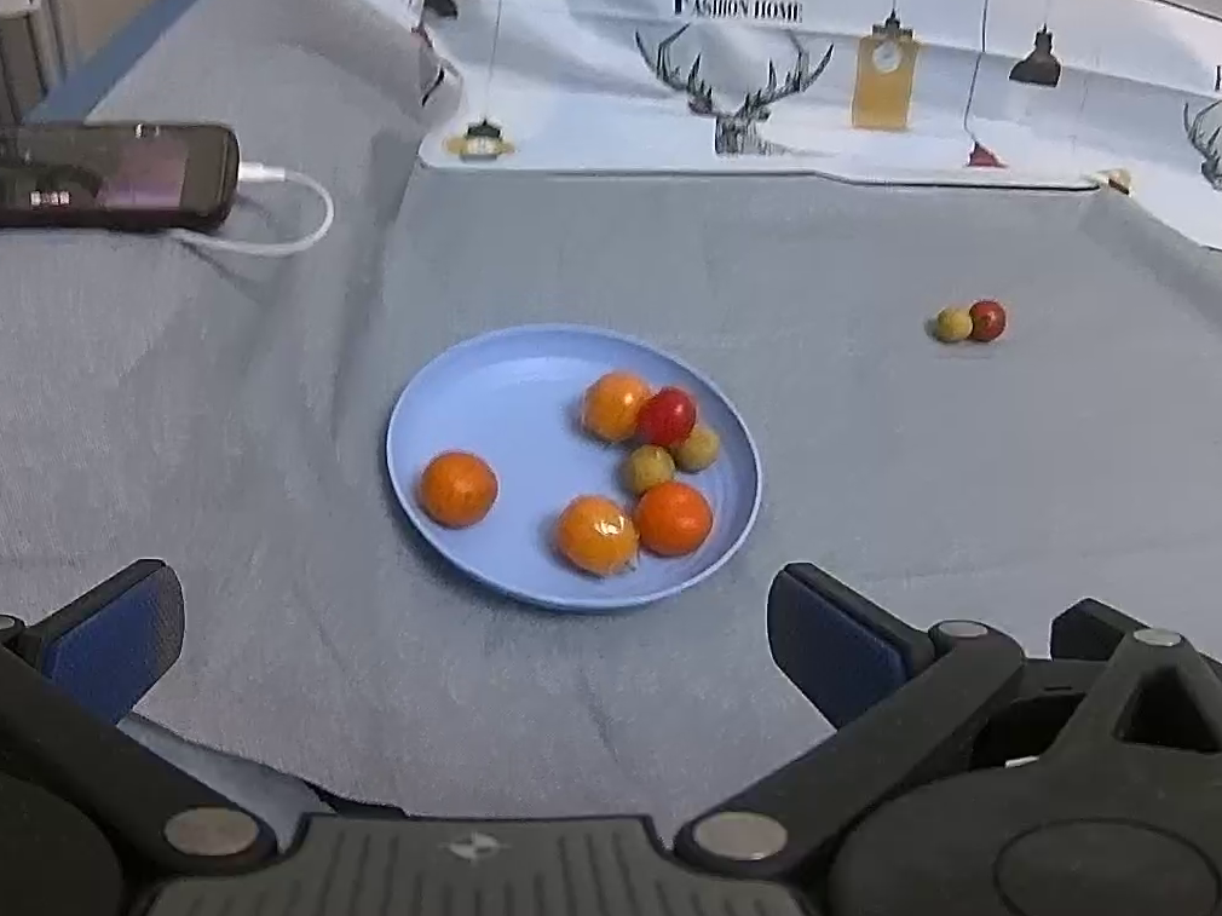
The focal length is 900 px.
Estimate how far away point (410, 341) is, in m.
0.546
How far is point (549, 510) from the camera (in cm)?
45.6
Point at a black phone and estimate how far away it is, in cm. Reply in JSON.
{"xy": [33, 174], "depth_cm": 36.7}
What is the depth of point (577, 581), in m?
0.425
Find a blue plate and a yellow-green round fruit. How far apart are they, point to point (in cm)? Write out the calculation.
Blue plate: at (503, 392), depth ≈ 51.3 cm
Yellow-green round fruit: at (651, 464), depth ≈ 45.7 cm
Gap in the image plane ≈ 8.3 cm
Depth gap = 51.3 − 45.7 = 5.6 cm
Distance = √(gap in the image plane² + depth gap²) = √(8.3² + 5.6²) = 10.0 cm
